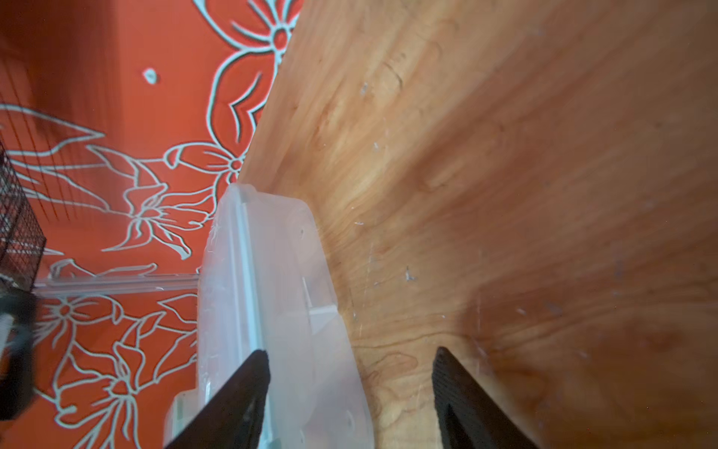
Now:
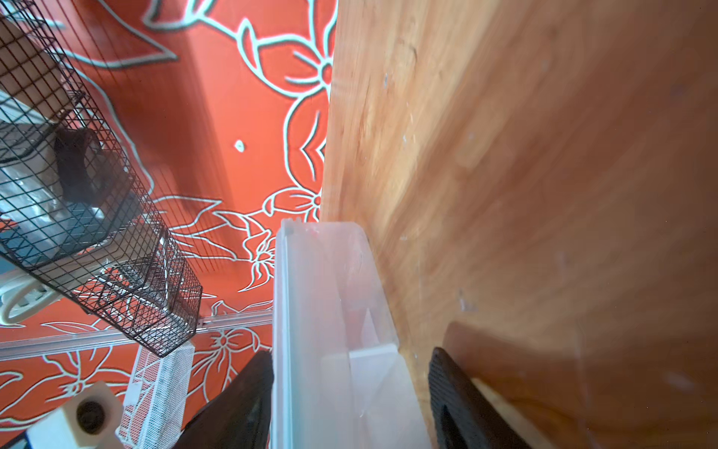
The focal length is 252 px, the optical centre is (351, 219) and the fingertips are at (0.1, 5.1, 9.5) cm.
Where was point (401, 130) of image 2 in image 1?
[374, 136]
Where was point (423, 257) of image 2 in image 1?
[377, 240]
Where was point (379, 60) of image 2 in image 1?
[359, 66]
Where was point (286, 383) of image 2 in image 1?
[252, 343]
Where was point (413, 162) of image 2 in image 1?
[382, 167]
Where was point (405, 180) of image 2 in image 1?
[370, 178]
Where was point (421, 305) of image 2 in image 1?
[368, 276]
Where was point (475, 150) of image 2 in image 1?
[438, 176]
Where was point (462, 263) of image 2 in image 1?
[412, 248]
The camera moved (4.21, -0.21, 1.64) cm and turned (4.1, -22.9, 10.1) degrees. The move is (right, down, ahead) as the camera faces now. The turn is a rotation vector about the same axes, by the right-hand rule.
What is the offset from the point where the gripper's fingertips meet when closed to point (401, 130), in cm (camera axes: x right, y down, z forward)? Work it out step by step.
Match in image 1: (374, 136)
Lens distortion: small
Corrected for the turn = (374, 136) rotated by (-4.1, 22.9, -10.1) degrees = (467, 135)
Parallax in x = 467 - 401 = 66 px
Pixels from centre = 467 - 351 = 116 px
Depth = (focal length · move right - pixels from centre · move ahead) / parallax = (252 · 4.21 - 116 · 1.64) / 66 = (1060.92 - 190.24) / 66 = 870.68 / 66 = 13.2 cm
Right of the camera ≈ 2.7 cm
Down from the camera ≈ -4.4 cm
From the fingertips = (right, down, depth) - fingertips = (2.7, -4.4, 13.2) - (0.1, 5.1, 9.5) = (2.6, -9.5, 3.7) cm
Would the fingertips close on that exact spot? no
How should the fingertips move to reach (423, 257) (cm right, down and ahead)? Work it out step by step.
Match in image 1: (377, 240)
Lens distortion: small
Corrected for the turn = (377, 240) rotated by (-4.1, 22.9, -10.1) degrees = (496, 247)
Parallax in x = 496 - 423 = 73 px
Pixels from centre = 496 - 351 = 145 px
Depth = (focal length · move right - pixels from centre · move ahead) / parallax = (252 · 4.21 - 145 · 1.64) / 73 = (1060.92 - 237.8) / 73 = 823.12 / 73 = 11.3 cm
Right of the camera = (x - centre x) · depth / focal length = (423 - 351) · 11.3 / 252 = 3.2 cm
Down from the camera = (y - centre y) · depth / focal length = (257 - 219) · 11.3 / 252 = 1.7 cm
From the fingertips = (right, down, depth) - fingertips = (3.2, 1.7, 11.3) - (0.1, 5.1, 9.5) = (3.1, -3.4, 1.8) cm
Would the fingertips close on that exact spot? no
